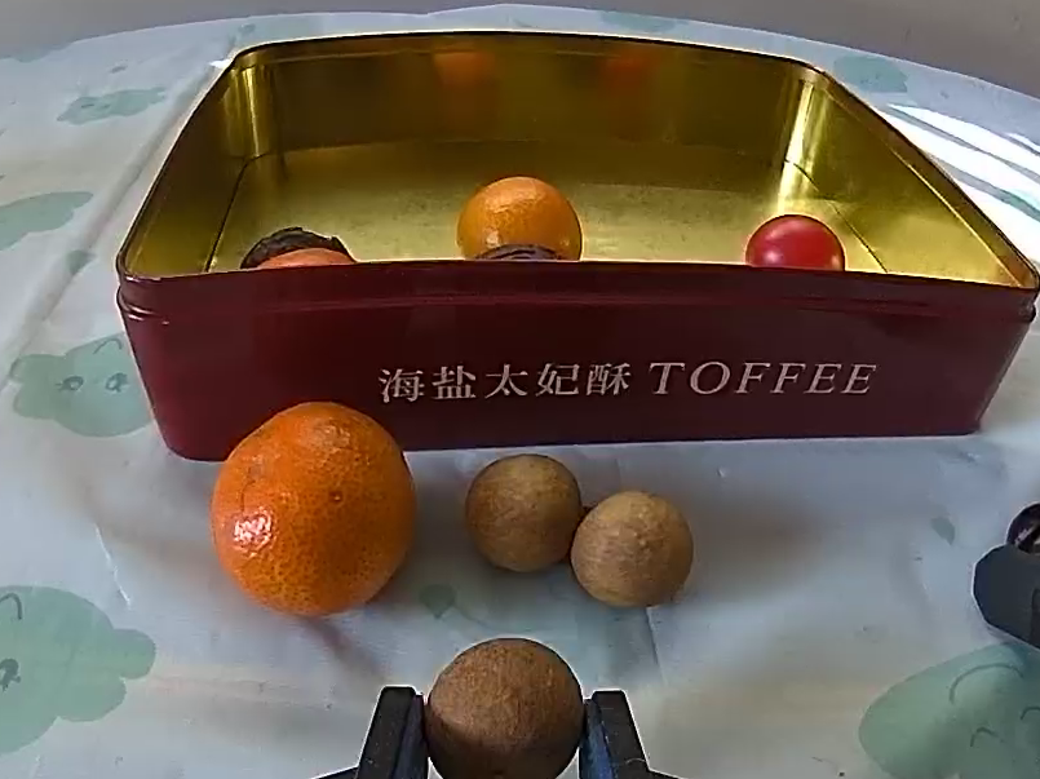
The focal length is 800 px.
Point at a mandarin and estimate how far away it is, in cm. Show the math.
Position in the image: (312, 513)
Endpoints: (312, 402), (312, 615)
Apparent size = 615 - 402 = 213 px
Actual size: about 4.0 cm
Depth = focal length * actual size / apparent size = 800 * 4.0 / 213 = 15.0 cm
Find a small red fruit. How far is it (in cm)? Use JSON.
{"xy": [792, 239], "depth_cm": 22.1}
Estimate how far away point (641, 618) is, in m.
0.160
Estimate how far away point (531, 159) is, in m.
0.294
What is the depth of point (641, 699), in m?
0.148
